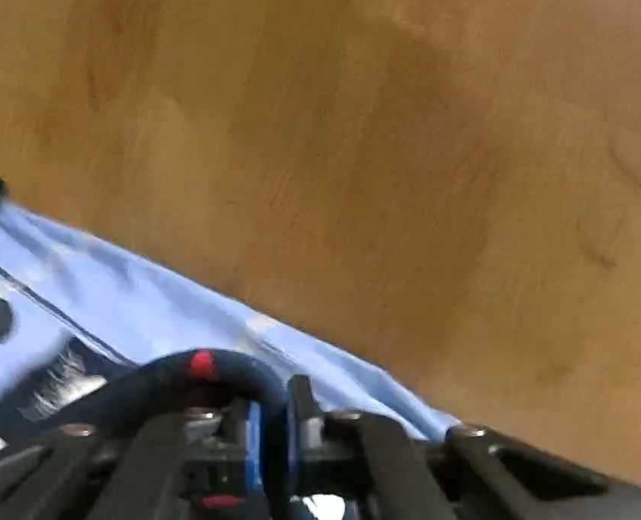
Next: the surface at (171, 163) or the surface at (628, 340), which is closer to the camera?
The surface at (628, 340).
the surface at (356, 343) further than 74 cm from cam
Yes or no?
No.
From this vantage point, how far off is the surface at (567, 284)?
28.9 cm.
